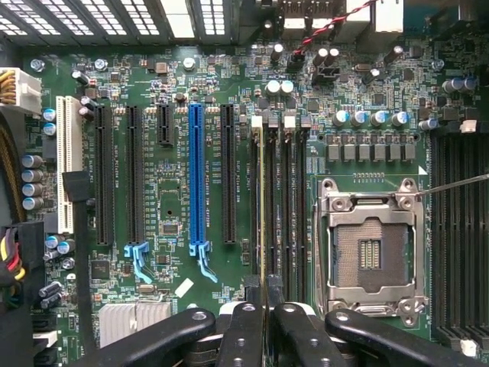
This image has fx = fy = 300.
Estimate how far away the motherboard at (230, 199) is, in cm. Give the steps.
True size ≈ 25.8 cm
Endpoints: (25, 207), (417, 193)
Apparent size = √((417 − 25)² + (207 − 193)²) = 392 px
Depth = focal length × true size / apparent size = 300 × 25.8 / 392 = 19.7 cm
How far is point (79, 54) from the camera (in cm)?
19.9
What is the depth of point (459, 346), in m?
0.19
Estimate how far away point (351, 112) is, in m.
0.20
